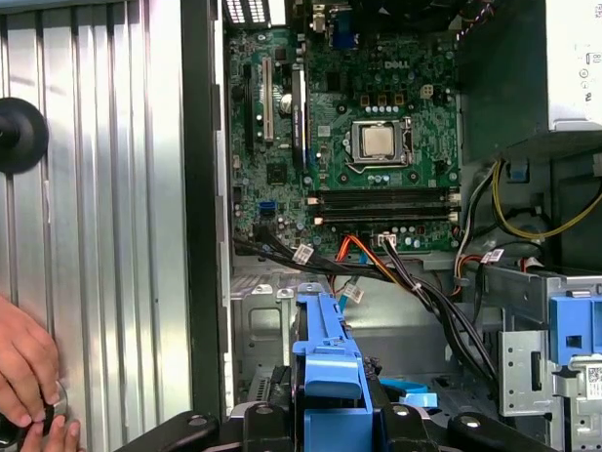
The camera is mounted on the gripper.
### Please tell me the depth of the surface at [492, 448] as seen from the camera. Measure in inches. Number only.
3.7

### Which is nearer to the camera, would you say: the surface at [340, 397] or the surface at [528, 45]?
surface at [340, 397]

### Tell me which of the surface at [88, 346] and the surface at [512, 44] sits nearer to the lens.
surface at [512, 44]

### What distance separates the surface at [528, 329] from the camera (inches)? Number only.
11.6

